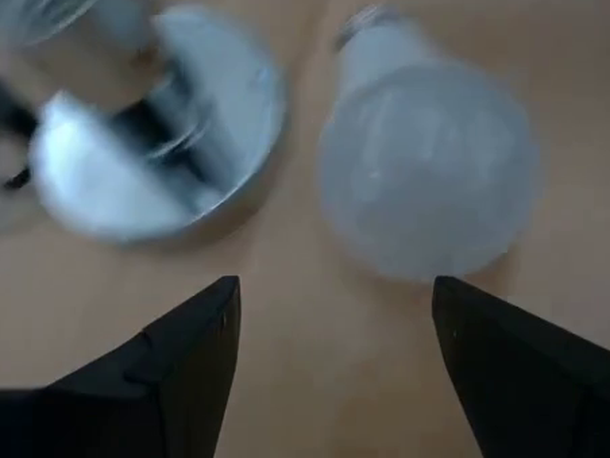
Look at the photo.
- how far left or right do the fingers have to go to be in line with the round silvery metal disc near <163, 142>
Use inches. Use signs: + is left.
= +2.2
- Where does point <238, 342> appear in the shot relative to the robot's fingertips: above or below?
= below
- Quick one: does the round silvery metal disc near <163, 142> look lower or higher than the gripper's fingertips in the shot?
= higher
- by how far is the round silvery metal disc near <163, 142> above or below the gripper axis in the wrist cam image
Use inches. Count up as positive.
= +1.1
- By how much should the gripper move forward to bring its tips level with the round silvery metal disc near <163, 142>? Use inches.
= 2.3
